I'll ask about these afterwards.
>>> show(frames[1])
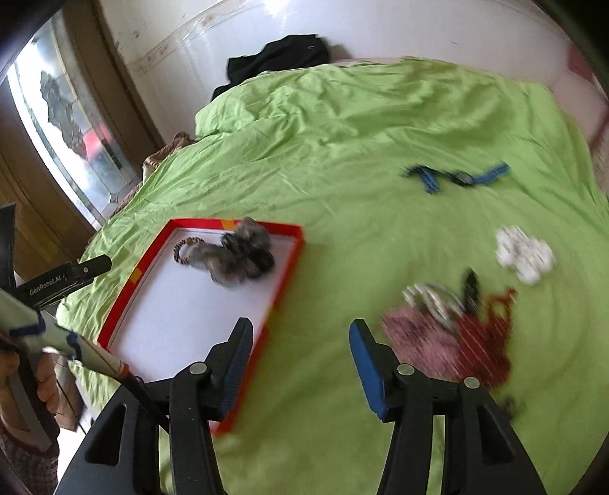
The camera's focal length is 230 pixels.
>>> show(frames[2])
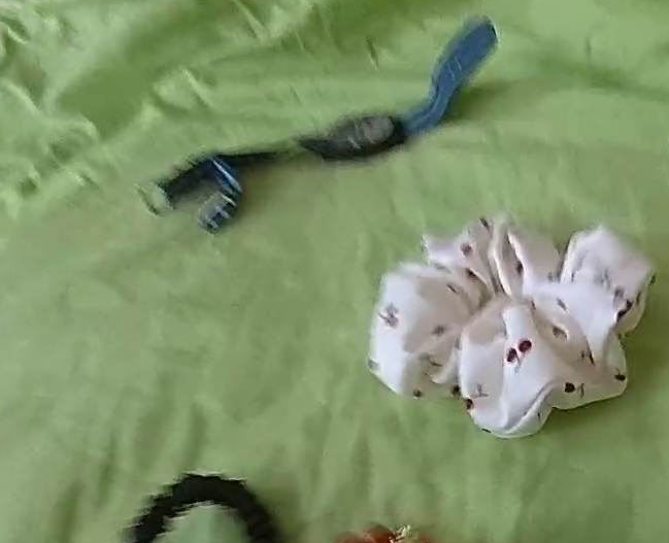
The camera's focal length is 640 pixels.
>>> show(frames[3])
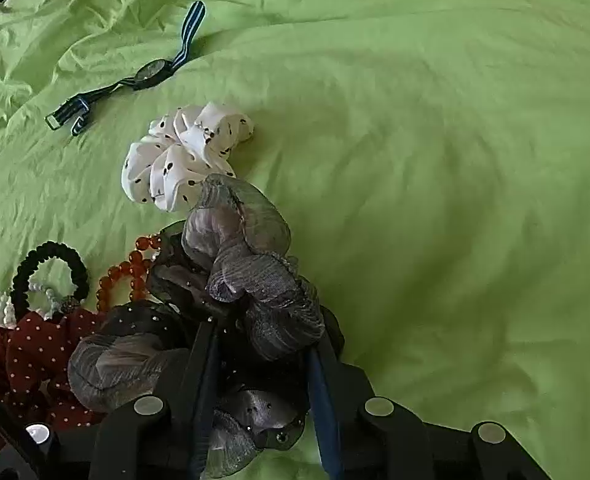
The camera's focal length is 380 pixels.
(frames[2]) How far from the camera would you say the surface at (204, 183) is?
Roughly 0.369 m.
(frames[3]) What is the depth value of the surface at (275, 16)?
The surface at (275, 16) sits about 0.307 m away.
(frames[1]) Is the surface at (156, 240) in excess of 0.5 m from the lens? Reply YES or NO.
NO
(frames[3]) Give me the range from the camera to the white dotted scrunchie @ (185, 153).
Roughly 0.193 m.
